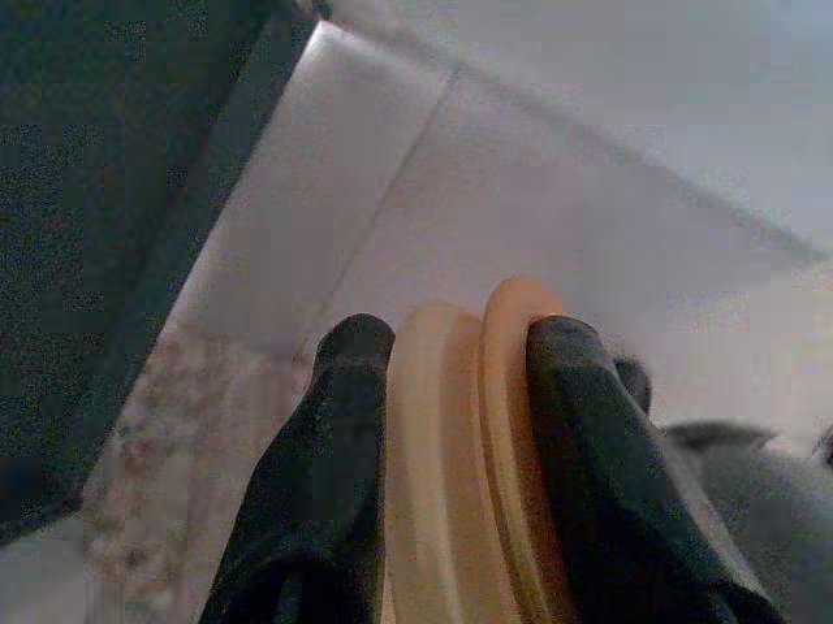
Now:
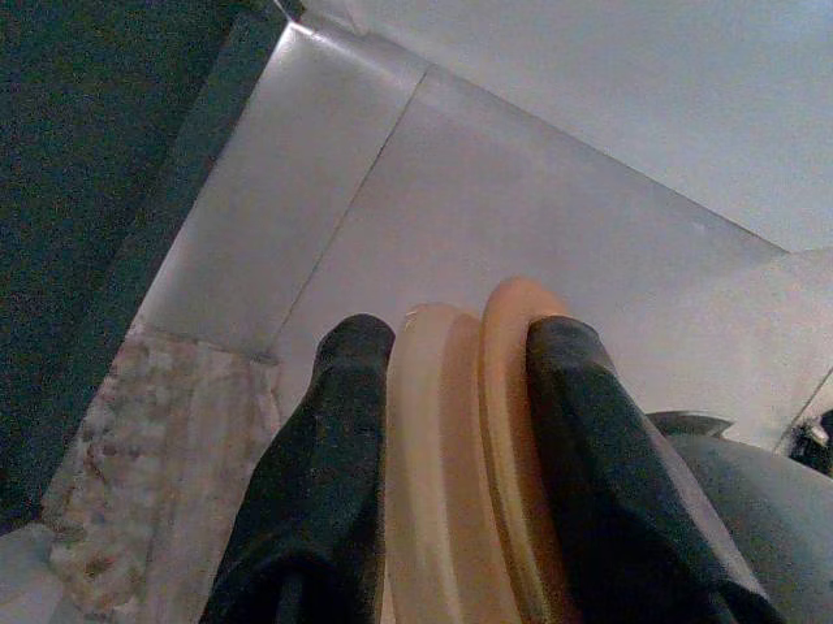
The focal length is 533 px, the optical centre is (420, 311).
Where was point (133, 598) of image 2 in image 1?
[169, 589]
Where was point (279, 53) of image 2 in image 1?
[309, 55]
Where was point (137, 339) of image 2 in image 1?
[170, 338]
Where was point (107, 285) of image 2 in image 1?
[141, 285]
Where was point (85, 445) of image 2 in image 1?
[120, 441]
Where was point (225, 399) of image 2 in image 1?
[256, 399]
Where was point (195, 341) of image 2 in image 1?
[227, 340]
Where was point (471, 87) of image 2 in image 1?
[501, 88]
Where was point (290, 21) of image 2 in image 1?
[321, 21]
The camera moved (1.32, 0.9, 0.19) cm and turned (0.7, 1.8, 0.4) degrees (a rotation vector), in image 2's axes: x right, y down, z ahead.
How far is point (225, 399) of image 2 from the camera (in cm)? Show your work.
In image 1: (256, 399)
Lens distortion: small
Without the rotation = (256, 399) rotated by (-0.7, -1.8, -0.4) degrees = (238, 408)
Parallax in x = 238 - 225 = 13 px
Pixels from centre = 238 - 420 = -182 px
Depth = (focal length × move right - pixels from centre × move ahead) / parallax = (533 × 1.32 - (-182) × 0.19) / 13 = (703.56 - (-34.58)) / 13 = 738.14 / 13 = 56.8 cm
